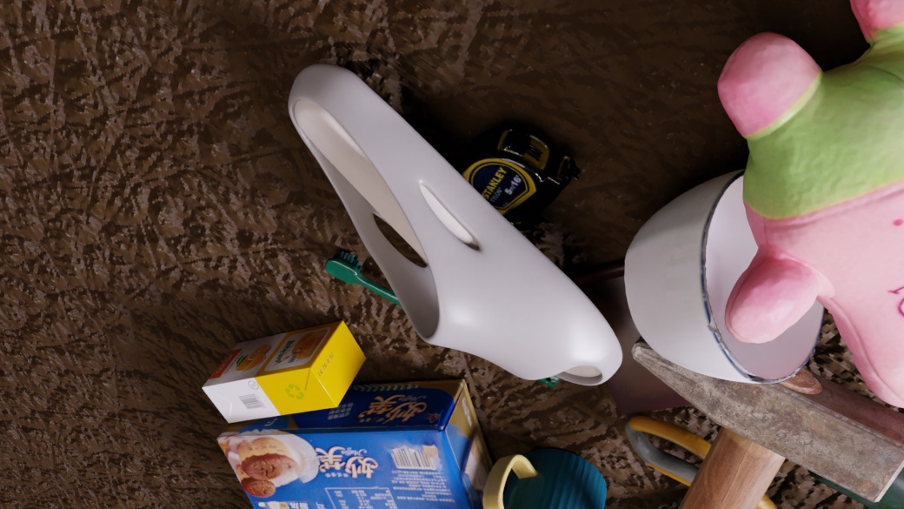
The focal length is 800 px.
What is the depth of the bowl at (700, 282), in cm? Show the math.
Edges: (670, 201), (777, 382)
Physical span ≈ 11.6 cm
Span in the image = √((777 - 670)² + (382 - 201)²) = 210 px
Distance = focal length × physical span / span in the image = 800 × 11.6 / 210 = 44.2 cm
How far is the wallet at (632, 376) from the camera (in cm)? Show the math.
Edges: (588, 268), (655, 411)
Physical span ≈ 10.5 cm
Span in the image = √((655 - 588)² + (411 - 268)²) = 158 px
Distance = focal length × physical span / span in the image = 800 × 10.5 / 158 = 53.2 cm
